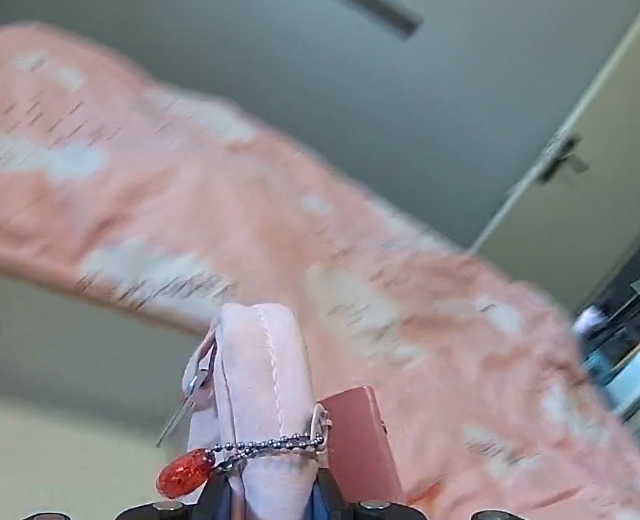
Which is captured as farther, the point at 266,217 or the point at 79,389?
the point at 266,217

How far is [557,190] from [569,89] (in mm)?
443

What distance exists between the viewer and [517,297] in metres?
1.316

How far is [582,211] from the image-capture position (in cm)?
223.6

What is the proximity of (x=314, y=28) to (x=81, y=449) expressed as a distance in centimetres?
181.2

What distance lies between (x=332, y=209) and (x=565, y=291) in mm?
1797

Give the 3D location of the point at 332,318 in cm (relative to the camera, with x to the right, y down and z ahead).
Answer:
(1.6, 7.8, 72.8)

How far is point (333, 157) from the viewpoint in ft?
6.870

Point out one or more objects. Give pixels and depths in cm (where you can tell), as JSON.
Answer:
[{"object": "small pale pink pouch", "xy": [267, 392], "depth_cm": 14.0}, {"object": "open door", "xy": [631, 129], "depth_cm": 205.9}, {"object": "pink case", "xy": [365, 450]}, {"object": "red bead charm", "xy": [185, 475], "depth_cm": 12.9}]

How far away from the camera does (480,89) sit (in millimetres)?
2026

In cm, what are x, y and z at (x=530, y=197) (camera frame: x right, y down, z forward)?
(89.1, -28.9, 218.6)

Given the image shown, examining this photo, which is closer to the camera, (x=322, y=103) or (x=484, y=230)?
(x=322, y=103)

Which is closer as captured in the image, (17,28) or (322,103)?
(17,28)

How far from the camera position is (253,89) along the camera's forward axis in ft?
6.345

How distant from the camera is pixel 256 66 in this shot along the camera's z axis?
190.1cm

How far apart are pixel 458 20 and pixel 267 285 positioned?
1.716 meters

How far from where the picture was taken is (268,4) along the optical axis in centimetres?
179.9

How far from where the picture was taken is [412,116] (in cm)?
205.4
